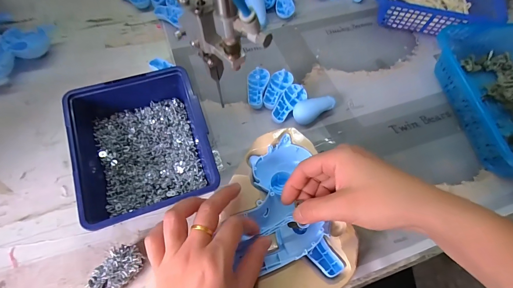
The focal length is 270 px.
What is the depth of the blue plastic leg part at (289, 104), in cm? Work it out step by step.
Edge pixels: (272, 118), (303, 87)
True size ≈ 6.6 cm
Size in the image = √((303 - 272)² + (118 - 87)²) = 44 px
Depth = focal length × true size / size in the image = 270 × 6.6 / 44 = 40.5 cm
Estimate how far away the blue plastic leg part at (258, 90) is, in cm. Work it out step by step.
Edge pixels: (261, 67), (251, 107)
True size ≈ 6.3 cm
Size in the image = √((261 - 251)² + (107 - 67)²) = 41 px
Depth = focal length × true size / size in the image = 270 × 6.3 / 41 = 41.5 cm
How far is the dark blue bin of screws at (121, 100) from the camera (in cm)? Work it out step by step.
Edge pixels: (71, 165), (208, 130)
True size ≈ 17.2 cm
Size in the image = √((208 - 71)² + (165 - 130)²) = 141 px
Depth = focal length × true size / size in the image = 270 × 17.2 / 141 = 32.9 cm
